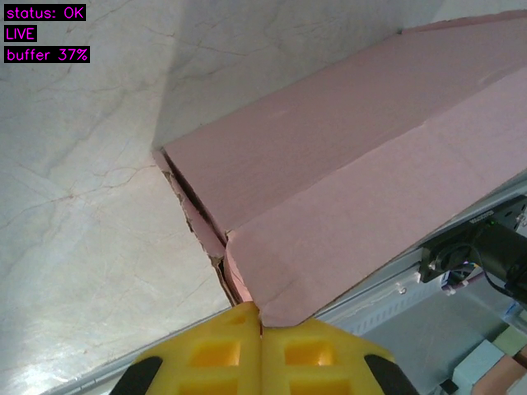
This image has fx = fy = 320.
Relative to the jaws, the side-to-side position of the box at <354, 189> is 29 millimetres to the right.
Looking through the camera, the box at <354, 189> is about 101 millimetres away.
